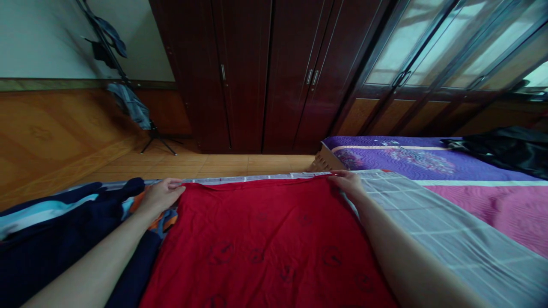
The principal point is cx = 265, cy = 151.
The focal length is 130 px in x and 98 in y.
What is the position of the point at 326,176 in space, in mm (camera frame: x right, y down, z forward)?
(184, 99, 402)

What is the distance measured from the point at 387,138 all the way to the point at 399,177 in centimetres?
90.9

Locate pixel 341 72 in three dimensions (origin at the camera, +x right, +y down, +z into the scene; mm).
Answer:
(618, -850, 1076)

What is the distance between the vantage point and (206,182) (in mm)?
388

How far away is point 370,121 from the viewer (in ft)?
4.675

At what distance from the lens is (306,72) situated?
106.4cm

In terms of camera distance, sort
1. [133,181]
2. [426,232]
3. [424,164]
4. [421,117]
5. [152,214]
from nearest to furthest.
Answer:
1. [152,214]
2. [426,232]
3. [133,181]
4. [424,164]
5. [421,117]

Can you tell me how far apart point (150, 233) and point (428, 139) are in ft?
6.026

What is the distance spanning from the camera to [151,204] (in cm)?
25.5

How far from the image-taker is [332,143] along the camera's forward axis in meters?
1.065

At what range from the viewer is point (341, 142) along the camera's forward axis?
1043 mm

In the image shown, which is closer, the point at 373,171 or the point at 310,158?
the point at 373,171

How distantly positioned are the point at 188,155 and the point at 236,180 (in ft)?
4.867

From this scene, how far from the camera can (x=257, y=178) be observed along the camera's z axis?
410 millimetres

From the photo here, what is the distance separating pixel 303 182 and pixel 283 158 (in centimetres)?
128.3

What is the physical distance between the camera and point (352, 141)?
1052 mm

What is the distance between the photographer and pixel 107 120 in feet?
4.597

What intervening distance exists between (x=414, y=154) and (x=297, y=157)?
0.987 m

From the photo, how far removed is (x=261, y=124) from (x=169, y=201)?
49.04 inches

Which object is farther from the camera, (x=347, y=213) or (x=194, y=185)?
(x=194, y=185)

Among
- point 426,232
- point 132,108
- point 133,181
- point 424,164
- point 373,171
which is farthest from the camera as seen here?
point 132,108

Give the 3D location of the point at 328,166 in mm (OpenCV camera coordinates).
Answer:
(506, 155, 1068)
